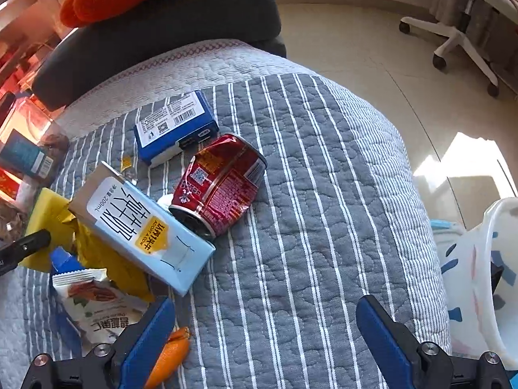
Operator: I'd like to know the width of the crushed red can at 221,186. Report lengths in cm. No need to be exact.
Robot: 6cm
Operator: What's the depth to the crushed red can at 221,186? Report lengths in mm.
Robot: 205mm
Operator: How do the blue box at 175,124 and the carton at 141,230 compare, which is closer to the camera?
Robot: the carton
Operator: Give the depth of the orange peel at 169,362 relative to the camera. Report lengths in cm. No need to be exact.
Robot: 17cm
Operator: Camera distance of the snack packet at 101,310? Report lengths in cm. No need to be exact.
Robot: 18cm
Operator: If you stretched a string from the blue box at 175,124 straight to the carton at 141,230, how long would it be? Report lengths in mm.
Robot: 136mm
